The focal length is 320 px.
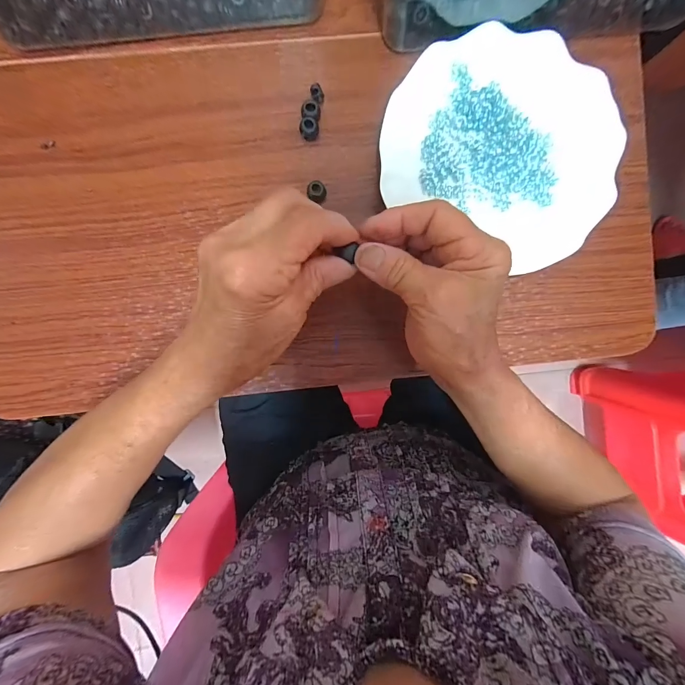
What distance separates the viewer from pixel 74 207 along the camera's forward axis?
0.260 m

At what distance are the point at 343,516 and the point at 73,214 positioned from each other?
1.059ft

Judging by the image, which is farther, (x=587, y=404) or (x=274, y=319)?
(x=587, y=404)

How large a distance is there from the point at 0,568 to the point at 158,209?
26.1 cm

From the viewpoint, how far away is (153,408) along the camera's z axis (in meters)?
0.177

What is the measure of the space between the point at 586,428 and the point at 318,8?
0.975 m

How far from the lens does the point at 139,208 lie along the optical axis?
10.46 inches

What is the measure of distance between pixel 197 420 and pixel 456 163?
472mm

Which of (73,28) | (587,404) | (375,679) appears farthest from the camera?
(587,404)

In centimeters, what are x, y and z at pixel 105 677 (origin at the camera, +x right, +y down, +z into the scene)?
(-12.5, 17.7, 16.8)

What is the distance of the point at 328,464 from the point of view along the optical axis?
326mm

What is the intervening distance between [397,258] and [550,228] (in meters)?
0.156

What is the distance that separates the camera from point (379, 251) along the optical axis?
19.1cm

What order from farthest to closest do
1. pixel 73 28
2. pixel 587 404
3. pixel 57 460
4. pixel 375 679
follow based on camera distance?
pixel 587 404 > pixel 73 28 > pixel 57 460 > pixel 375 679

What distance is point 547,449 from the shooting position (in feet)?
0.774

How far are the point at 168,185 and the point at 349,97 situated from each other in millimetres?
169

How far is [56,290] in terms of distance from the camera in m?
0.258

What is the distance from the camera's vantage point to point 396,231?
0.628 ft

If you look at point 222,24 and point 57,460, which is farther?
point 222,24

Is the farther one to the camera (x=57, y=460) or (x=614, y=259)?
(x=614, y=259)

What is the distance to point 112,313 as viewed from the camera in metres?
0.267

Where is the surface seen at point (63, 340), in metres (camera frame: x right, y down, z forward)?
(-0.231, -0.001, 0.265)

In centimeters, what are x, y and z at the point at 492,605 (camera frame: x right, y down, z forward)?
(7.6, 13.3, 16.1)
